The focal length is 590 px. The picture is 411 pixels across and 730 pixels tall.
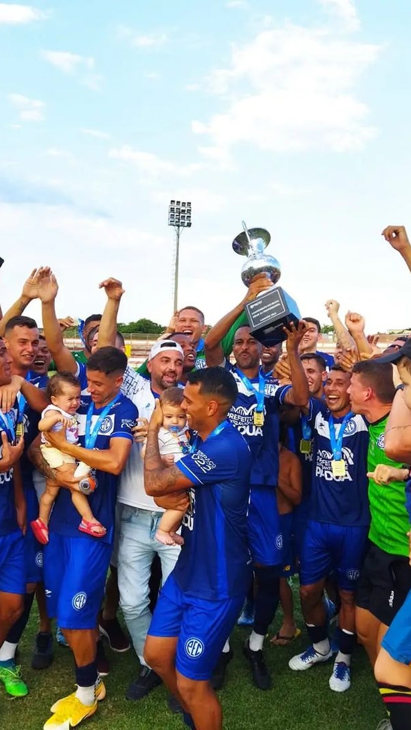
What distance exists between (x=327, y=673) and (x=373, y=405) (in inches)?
93.8

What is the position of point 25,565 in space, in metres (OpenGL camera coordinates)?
(-1.37, -1.53, -4.49)

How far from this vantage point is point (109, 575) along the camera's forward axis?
5723mm

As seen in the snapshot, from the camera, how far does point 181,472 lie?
3348 mm

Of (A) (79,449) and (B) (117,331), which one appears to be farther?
(B) (117,331)

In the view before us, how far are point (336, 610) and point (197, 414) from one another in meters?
3.35

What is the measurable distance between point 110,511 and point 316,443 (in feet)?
5.91

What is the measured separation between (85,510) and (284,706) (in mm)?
2102

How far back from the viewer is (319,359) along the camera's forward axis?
5.50 metres

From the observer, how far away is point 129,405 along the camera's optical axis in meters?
4.38

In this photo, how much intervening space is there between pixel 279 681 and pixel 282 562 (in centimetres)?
91

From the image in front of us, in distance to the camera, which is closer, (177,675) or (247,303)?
(177,675)

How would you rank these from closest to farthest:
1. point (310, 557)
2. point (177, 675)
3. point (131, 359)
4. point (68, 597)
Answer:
1. point (177, 675)
2. point (68, 597)
3. point (310, 557)
4. point (131, 359)

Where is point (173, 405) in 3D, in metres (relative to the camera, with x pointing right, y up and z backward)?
(-0.21, -0.28, -3.98)

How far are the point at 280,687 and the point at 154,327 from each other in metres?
67.1

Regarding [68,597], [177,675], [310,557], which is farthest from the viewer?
[310,557]

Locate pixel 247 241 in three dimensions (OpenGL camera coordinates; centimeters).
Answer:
(43, 127, -604)

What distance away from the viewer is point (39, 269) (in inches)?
204

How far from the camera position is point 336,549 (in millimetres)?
4793

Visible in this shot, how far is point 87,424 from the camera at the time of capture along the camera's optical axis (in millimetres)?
4336

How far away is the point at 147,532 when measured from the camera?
4.55 m

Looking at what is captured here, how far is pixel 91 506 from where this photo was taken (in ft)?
14.2

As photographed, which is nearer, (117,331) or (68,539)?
(68,539)
